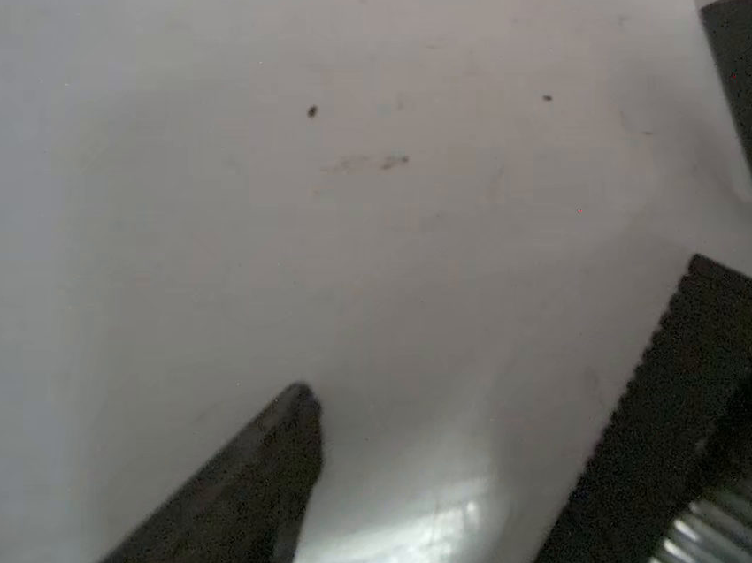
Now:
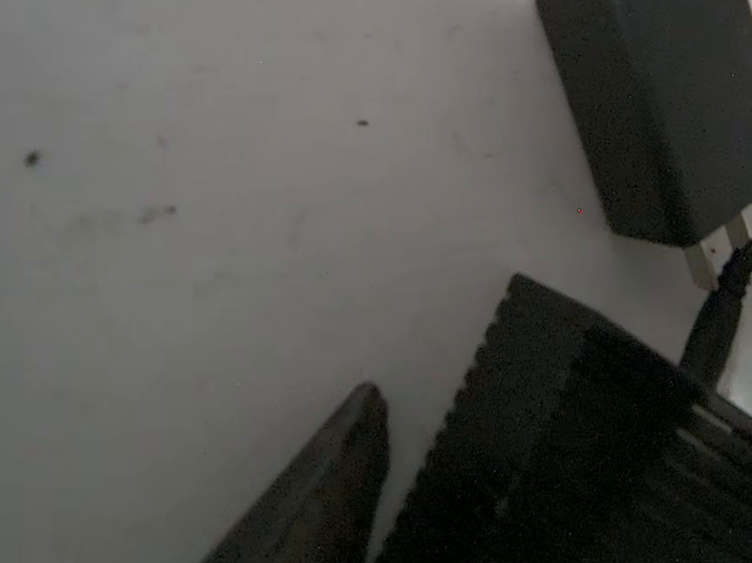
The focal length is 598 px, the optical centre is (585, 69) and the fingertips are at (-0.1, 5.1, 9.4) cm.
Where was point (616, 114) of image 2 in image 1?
out of view
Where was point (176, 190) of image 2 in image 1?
[408, 145]
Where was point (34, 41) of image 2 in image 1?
[310, 19]
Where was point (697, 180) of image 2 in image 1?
out of view
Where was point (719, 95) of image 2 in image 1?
out of view
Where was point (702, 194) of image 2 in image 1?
out of view
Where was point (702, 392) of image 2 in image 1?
out of view
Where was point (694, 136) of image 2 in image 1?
out of view
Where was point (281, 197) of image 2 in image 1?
[484, 157]
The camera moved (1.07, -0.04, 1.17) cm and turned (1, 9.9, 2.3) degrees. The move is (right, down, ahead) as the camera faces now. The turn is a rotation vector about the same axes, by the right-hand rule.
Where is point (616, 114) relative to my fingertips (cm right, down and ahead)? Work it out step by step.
Match in image 1: out of view, so can't triangulate
Depth by eye ~ 10.9 cm
Right of the camera = (x - centre x) * depth / focal length = (616 - 585) * 10.9 / 598 = 0.6 cm
Down from the camera = (y - centre y) * depth / focal length = (114 - 69) * 10.9 / 598 = 0.8 cm
From the fingertips = (right, down, depth) - fingertips = (0.6, 0.8, 10.9) - (-0.1, 5.1, 9.4) = (0.7, -4.3, 1.5) cm
Between the fingers? no
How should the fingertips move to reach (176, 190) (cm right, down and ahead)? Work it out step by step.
Match in image 1: (408, 145)
Lens distortion: small
Without the rotation = (408, 145) rotated by (-1, -9.9, -2.3) degrees = (291, 171)
Disparity in x = 291 - 176 = 115 px
Pixels from centre = 291 - 585 = -294 px
Depth = (focal length * move right - pixels from centre * move ahead) / disparity = (598 * 1.07 - (-294) * 1.17) / 115 = (639.86 - (-343.98)) / 115 = 983.84 / 115 = 8.6 cm
Right of the camera = (x - centre x) * depth / focal length = (176 - 585) * 8.6 / 598 = -5.9 cm
Down from the camera = (y - centre y) * depth / focal length = (190 - 69) * 8.6 / 598 = 1.7 cm
From the fingertips = (right, down, depth) - fingertips = (-5.9, 1.7, 8.6) - (-0.1, 5.1, 9.4) = (-5.8, -3.4, -0.8) cm
Between the fingers? no
